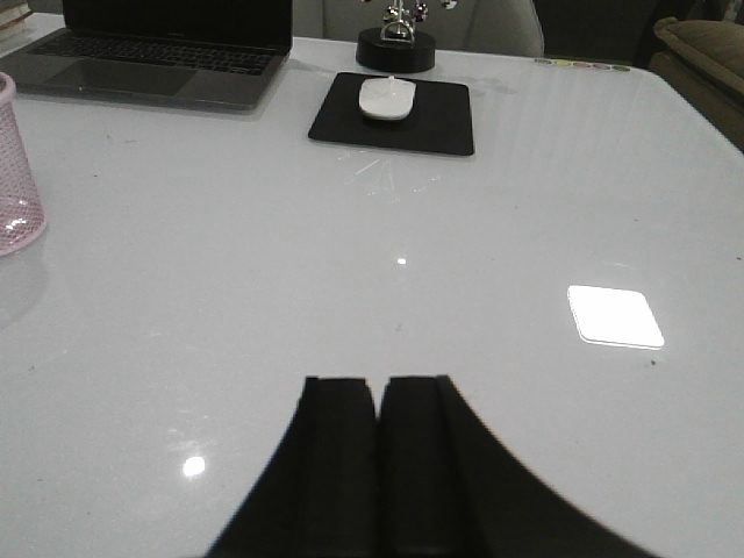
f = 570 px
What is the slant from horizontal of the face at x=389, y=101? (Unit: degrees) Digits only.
8
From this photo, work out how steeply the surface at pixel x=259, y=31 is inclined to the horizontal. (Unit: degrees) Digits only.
80
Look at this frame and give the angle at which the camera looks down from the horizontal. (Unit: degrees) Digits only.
38
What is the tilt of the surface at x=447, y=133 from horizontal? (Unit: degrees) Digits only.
0
